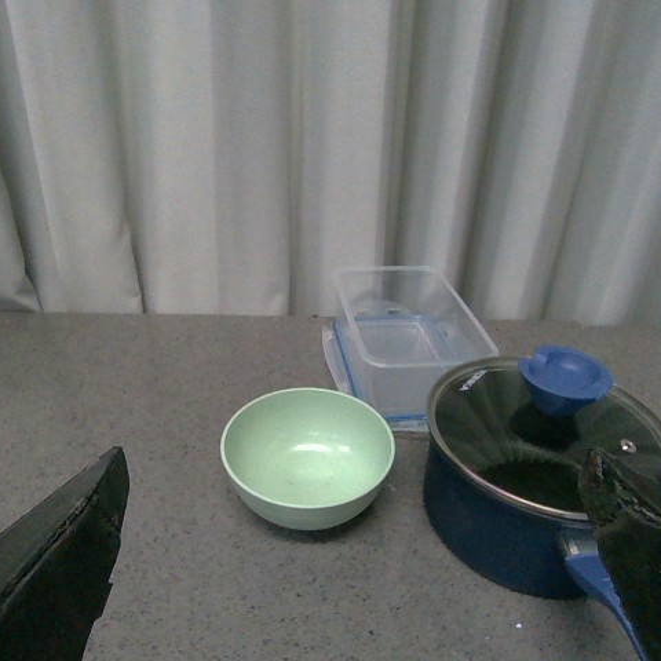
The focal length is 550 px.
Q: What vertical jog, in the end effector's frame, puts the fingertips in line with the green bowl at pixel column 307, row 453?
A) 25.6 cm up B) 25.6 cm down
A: B
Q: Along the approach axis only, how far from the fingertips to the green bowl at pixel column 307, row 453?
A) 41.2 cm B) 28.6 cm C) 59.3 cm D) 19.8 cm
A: B
